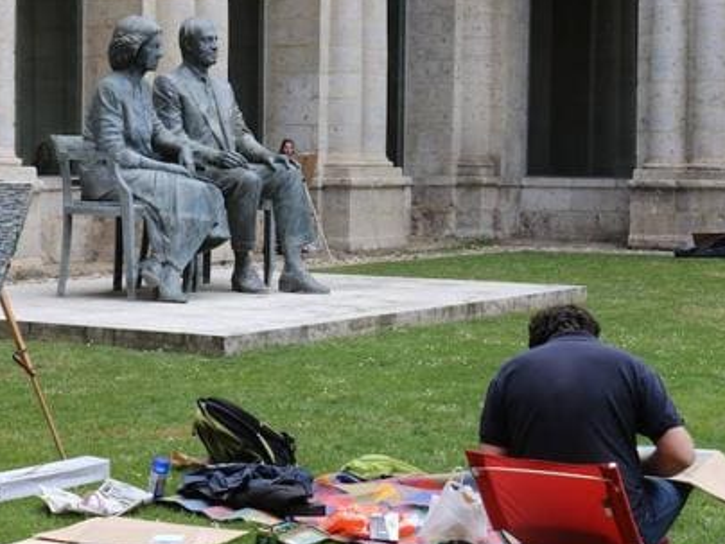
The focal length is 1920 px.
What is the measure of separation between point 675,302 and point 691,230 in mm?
9879

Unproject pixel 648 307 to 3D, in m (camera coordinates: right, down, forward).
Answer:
(2.41, 0.30, 16.35)

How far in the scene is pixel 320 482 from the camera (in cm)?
768

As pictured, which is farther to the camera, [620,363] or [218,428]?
[218,428]

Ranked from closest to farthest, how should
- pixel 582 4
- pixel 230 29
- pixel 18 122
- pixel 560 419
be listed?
pixel 560 419, pixel 18 122, pixel 230 29, pixel 582 4

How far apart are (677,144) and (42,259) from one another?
10.9 m

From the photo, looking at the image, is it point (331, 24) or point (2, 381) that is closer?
point (2, 381)

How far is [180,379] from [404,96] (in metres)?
18.0

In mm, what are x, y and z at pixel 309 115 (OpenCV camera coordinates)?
(-672, -1984, 24425)

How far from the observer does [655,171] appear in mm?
27047

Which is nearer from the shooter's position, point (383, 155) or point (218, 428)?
point (218, 428)

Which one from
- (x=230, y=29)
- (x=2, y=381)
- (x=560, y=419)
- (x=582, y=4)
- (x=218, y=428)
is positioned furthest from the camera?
(x=582, y=4)

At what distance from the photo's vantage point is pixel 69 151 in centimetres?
1434

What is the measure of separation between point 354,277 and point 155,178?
393 centimetres

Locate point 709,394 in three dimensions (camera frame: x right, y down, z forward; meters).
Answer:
(1.91, 0.67, 10.69)

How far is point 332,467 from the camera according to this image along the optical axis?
8.21 meters

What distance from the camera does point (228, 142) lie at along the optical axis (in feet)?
48.7

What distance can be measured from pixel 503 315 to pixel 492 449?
29.6 ft

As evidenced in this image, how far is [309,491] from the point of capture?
24.0ft

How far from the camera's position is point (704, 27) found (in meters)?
26.6

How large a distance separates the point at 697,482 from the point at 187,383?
4.92 m

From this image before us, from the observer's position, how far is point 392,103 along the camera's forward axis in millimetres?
28358

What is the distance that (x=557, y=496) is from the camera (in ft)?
18.8
